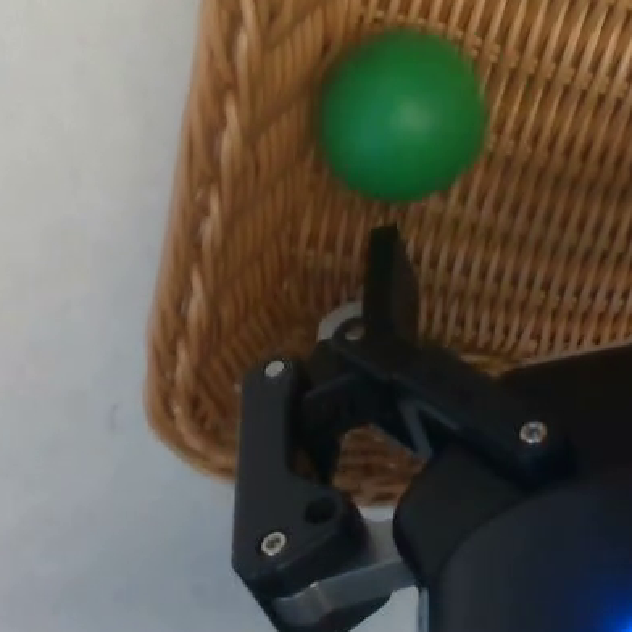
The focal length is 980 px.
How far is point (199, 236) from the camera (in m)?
0.247
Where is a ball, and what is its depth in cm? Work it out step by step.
Location: (402, 112)
Edge pixels: (319, 147), (483, 84)
Apparent span = sqrt((483 - 319)^2 + (147 - 84)^2) = 176 px
Physical span: about 4.8 cm
Depth = focal length * physical span / apparent span = 980 * 4.8 / 176 = 26.7 cm
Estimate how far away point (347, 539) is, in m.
0.148
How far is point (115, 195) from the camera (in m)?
0.304
